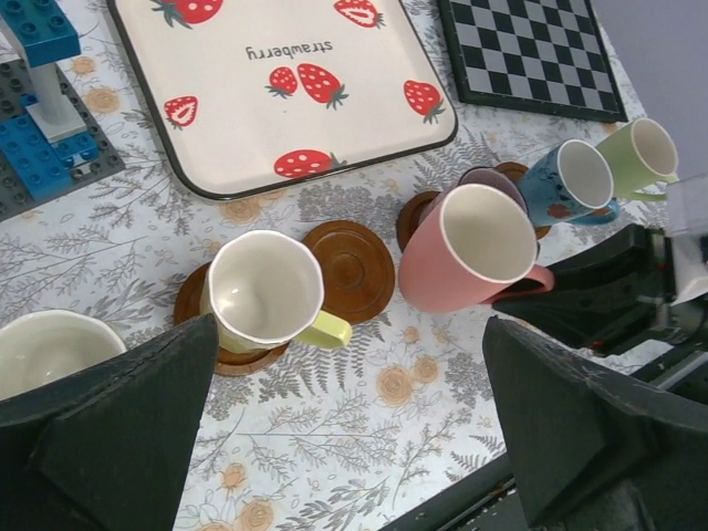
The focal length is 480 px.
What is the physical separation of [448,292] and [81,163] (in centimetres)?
33.6

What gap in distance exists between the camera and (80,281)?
400mm

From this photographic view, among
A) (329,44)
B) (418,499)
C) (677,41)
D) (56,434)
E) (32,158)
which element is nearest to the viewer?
(56,434)

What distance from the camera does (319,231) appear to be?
19.22 inches

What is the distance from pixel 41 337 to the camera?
0.30 m

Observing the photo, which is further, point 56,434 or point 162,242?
point 162,242

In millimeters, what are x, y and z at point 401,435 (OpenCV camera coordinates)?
(47, 169, 470)

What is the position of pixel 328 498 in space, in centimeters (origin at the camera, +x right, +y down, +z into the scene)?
(-2.4, 21.1, 42.6)

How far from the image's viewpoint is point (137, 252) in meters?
0.42

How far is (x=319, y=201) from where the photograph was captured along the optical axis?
511 millimetres

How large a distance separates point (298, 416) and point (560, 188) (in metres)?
0.36

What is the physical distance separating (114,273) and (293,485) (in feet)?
0.80

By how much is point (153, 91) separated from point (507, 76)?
461 mm

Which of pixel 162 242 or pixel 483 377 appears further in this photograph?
pixel 483 377

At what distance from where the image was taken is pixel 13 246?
389 millimetres

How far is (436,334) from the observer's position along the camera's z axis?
51.9cm

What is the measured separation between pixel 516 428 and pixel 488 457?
0.42 metres

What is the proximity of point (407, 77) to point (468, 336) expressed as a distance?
0.33 meters

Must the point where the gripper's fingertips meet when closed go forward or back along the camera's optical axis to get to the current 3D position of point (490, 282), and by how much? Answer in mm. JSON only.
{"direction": "forward", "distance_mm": 187}

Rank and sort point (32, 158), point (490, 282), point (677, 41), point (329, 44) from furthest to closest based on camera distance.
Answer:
1. point (677, 41)
2. point (329, 44)
3. point (32, 158)
4. point (490, 282)

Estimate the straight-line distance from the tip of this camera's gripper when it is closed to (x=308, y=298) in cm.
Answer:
21.5

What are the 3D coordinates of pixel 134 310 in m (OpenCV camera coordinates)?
(-0.190, 0.039, 0.410)

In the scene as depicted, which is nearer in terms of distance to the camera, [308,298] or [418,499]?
[308,298]

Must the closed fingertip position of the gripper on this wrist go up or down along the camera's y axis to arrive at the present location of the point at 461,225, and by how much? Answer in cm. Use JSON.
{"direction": "up", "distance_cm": 5.4}

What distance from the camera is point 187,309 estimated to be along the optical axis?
1.362 feet

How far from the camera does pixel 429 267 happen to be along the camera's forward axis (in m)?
0.36

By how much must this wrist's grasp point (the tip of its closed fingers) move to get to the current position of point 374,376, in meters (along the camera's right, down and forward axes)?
(0.022, 0.092, 0.329)
